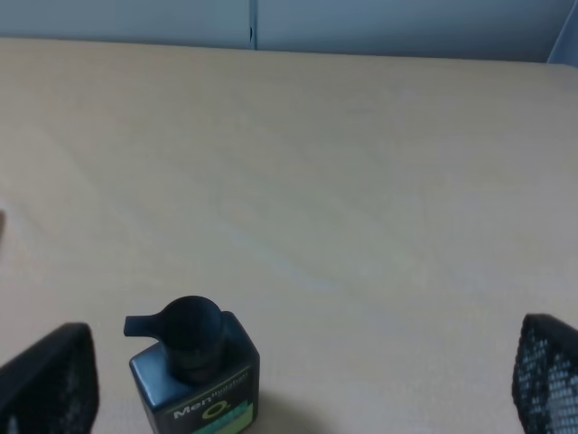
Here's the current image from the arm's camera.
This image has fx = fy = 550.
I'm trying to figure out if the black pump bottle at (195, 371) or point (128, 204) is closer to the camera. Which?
The black pump bottle at (195, 371)

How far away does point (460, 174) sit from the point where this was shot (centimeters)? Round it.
55cm

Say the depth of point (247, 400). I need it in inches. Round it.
13in

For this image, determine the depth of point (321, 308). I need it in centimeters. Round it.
44cm

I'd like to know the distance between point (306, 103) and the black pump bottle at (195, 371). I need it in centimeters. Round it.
39cm

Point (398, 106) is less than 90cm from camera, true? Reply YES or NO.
YES

